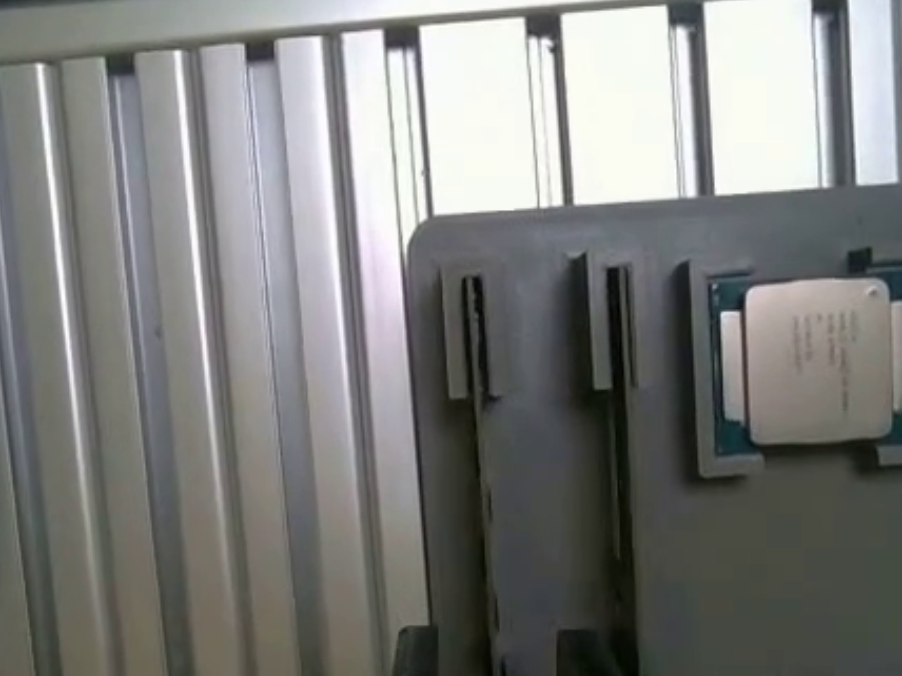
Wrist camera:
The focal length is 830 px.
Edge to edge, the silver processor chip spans 3.8 centimeters.
